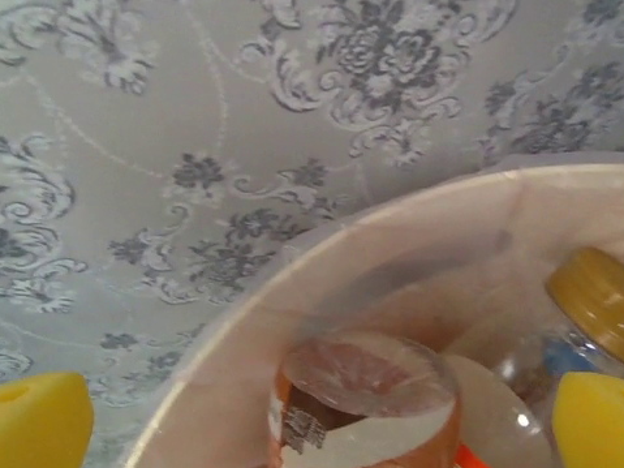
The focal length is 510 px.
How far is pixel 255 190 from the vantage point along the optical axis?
5.73 inches

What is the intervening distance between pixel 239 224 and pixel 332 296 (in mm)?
43

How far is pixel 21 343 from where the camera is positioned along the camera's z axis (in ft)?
0.549

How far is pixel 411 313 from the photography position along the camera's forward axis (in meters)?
0.211

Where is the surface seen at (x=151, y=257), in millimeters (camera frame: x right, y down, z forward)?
(-48, 7, 154)

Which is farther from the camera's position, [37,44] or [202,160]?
[202,160]

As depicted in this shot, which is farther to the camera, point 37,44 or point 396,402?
point 396,402

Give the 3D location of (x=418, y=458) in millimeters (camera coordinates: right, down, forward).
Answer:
(29, 60, 139)

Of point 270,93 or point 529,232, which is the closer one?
point 270,93

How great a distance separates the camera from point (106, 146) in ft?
0.378

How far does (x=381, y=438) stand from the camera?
139 mm

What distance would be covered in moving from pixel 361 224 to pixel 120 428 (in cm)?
17.5

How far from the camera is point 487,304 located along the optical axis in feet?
0.702

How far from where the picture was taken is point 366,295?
7.48 inches

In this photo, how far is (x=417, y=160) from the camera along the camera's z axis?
159 mm

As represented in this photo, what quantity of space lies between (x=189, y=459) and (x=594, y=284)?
0.462 ft

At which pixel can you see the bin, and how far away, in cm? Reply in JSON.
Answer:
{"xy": [283, 274], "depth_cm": 15.3}
